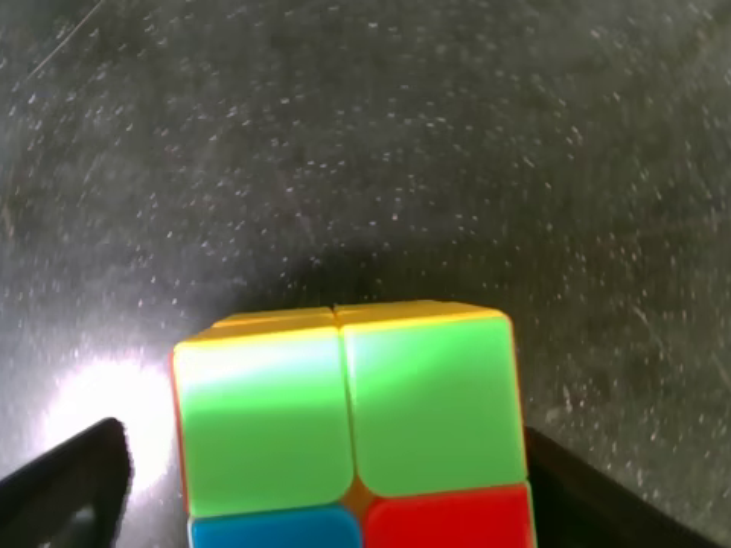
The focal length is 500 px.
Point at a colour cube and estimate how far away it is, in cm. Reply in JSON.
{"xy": [347, 402], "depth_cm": 7.0}
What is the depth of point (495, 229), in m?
0.119
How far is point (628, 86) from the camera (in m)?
0.120
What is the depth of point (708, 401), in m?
0.119
